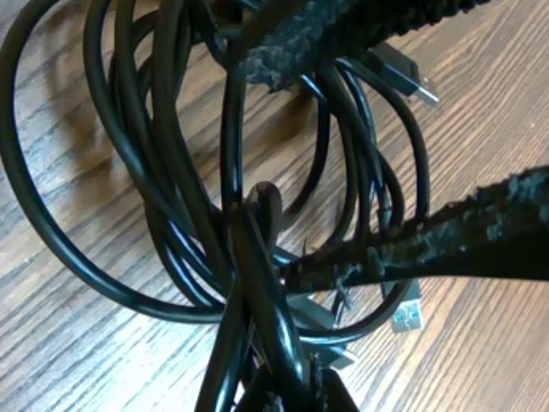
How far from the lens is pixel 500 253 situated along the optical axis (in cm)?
6.8

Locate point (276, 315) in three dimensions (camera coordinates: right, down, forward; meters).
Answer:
(0.000, 0.017, 0.082)

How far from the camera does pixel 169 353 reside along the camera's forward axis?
0.605 feet

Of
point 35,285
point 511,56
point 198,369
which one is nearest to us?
point 35,285

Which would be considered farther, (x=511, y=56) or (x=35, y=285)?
(x=511, y=56)

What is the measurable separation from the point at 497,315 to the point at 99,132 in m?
0.245

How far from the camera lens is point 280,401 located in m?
0.078

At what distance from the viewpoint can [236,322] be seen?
0.279 feet

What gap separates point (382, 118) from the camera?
22.6cm

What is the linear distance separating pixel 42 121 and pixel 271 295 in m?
0.103

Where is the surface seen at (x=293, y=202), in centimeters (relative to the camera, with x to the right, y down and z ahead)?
(0.8, -0.1, 20.4)

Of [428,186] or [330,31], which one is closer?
[330,31]

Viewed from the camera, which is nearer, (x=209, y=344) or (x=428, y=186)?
(x=209, y=344)

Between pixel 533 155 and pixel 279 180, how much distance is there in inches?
7.13

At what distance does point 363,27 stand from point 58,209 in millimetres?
104

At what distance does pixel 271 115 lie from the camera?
19.5 cm

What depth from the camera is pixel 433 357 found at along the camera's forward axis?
268 mm

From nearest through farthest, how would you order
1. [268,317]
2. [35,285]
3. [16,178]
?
1. [268,317]
2. [16,178]
3. [35,285]

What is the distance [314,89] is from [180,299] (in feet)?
0.296

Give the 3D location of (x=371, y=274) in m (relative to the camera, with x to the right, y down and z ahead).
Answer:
(0.017, 0.012, 0.088)

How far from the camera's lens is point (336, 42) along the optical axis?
11.1cm

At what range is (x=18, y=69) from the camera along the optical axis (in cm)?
14.8

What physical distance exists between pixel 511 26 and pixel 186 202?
0.759 feet
